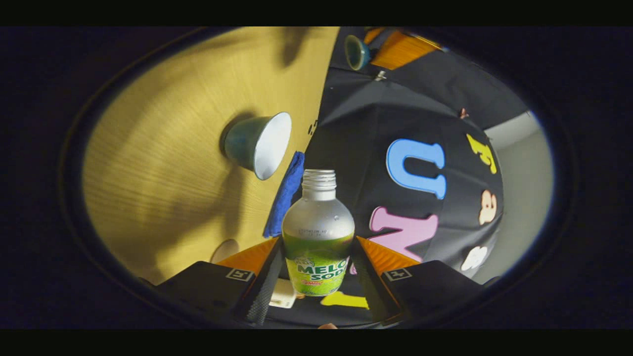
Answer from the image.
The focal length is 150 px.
The range offset of point (359,208) beyond point (343,266) is 15.5 in.
Point (412,261) is at a depth of 3.1 in.
Taking depth into account, point (321,291) and point (367,167) are 20.7 in apart.
Point (218,176) is at a depth of 5.4 in.
Ranking point (265,257) and point (367,167) by depth, the farther comes out as point (367,167).
Point (321,291) has a depth from the camera of 4.7 in.
As the crow flies, point (412,261) to point (343,266) is 2.6 in.
